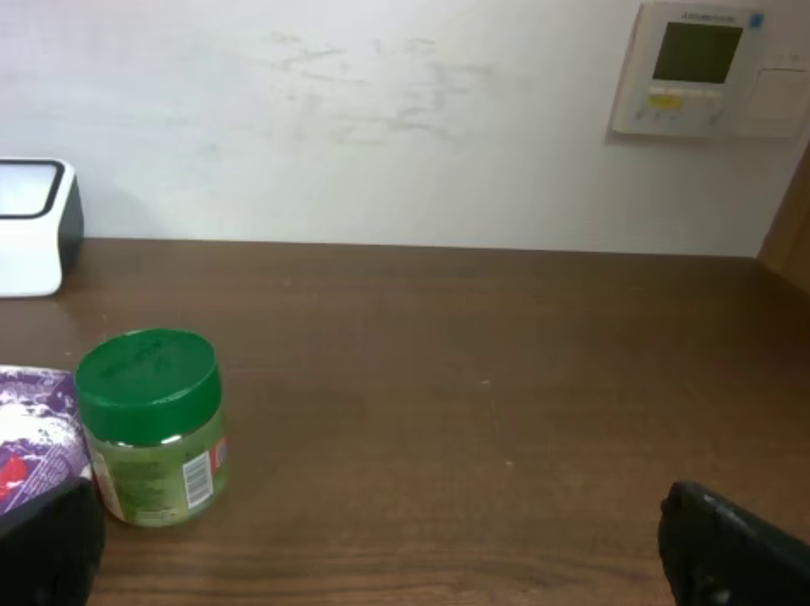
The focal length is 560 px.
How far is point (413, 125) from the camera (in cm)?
58.5
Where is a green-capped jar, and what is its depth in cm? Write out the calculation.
Location: (146, 375)
Edges: (141, 332), (165, 524)
Size in pixels = sqrt((165 - 141)^2 + (524 - 332)^2) = 193 px
Real size ≈ 9.9 cm
Distance from the camera = focal length * real size / size in pixels = 560 * 9.9 / 193 = 28.7 cm
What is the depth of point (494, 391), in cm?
41.4
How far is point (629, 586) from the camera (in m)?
0.276
